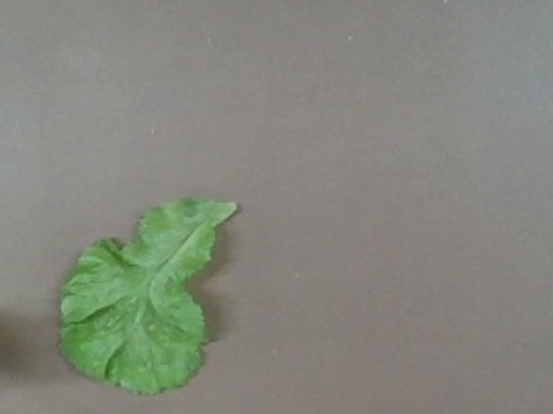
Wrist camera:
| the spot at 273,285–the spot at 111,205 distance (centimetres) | 13.7 |
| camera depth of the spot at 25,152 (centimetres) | 60.0 |
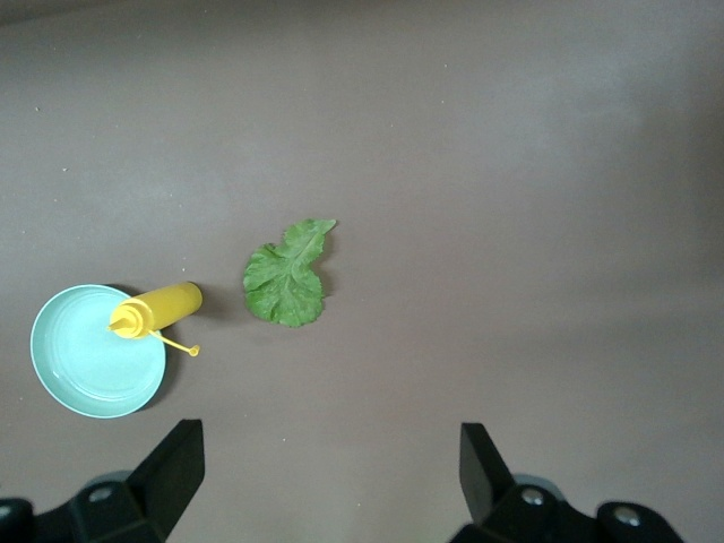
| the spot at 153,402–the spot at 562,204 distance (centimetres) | 65.3 |
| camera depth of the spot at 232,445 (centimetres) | 65.7 |
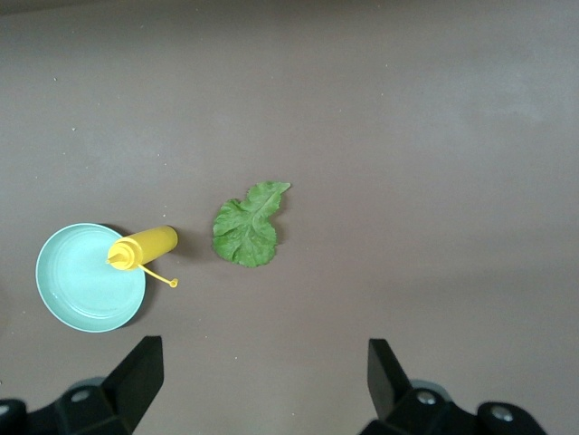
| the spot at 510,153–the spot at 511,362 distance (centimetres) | 36.4 |
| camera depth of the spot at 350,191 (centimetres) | 59.4 |
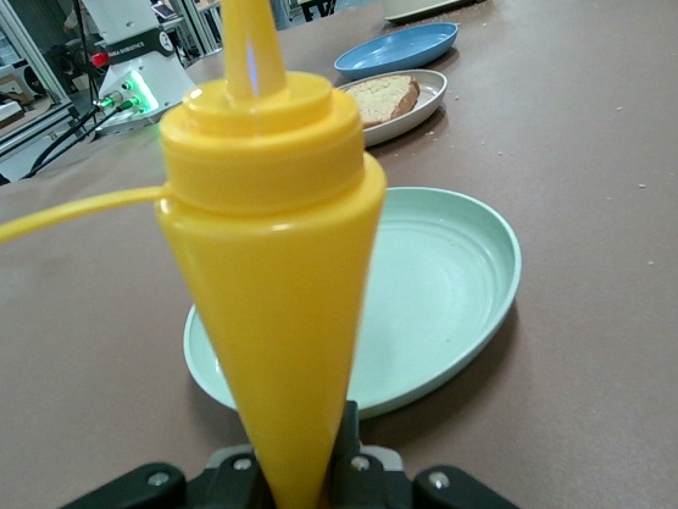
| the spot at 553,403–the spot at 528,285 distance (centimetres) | 8.0 |
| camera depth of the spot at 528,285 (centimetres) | 26.2 |
